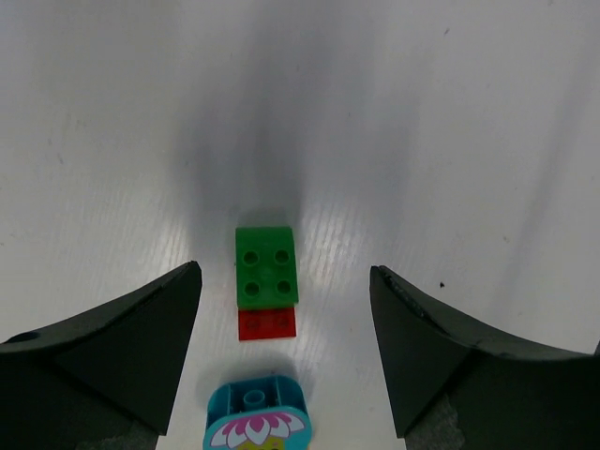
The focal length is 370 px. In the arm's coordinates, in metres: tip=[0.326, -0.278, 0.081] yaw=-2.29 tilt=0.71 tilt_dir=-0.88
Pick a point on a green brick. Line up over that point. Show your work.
Green brick: at (267, 267)
Where the gripper would land: (277, 246)
Offset right in the picture ≈ -0.005 m
Offset up in the picture ≈ -0.010 m
Picture right, in the arm's axes = (cos(yaw), sin(yaw)) = (cos(-2.29), sin(-2.29)) = (-0.659, -0.752)
Picture up, in the arm's axes = (-sin(yaw), cos(yaw)) = (0.752, -0.659)
Move = offset right · picture right + offset up · picture up = -0.005 · (-0.659, -0.752) + (-0.010) · (0.752, -0.659) = (-0.004, 0.010) m
Goal = tip + move = (0.326, -0.278) + (-0.004, 0.010) = (0.322, -0.268) m
Length of the move = √((-0.004)² + 0.010²) = 0.011 m
Lined up before the move (within 0.02 m)? 0.011 < 0.02, so yes
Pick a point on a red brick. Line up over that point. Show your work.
Red brick: at (267, 324)
Where the gripper would land: (277, 246)
Offset right in the picture ≈ -0.005 m
Offset up in the picture ≈ -0.043 m
Picture right, in the arm's axes = (cos(yaw), sin(yaw)) = (cos(-2.29), sin(-2.29)) = (-0.659, -0.752)
Picture up, in the arm's axes = (-sin(yaw), cos(yaw)) = (0.752, -0.659)
Move = offset right · picture right + offset up · picture up = -0.005 · (-0.659, -0.752) + (-0.043) · (0.752, -0.659) = (-0.029, 0.032) m
Goal = tip + move = (0.326, -0.278) + (-0.029, 0.032) = (0.297, -0.246) m
Length of the move = √((-0.029)² + 0.032²) = 0.043 m
Lined up before the move (within 0.02 m)? 0.043 ≥ 0.02, so no
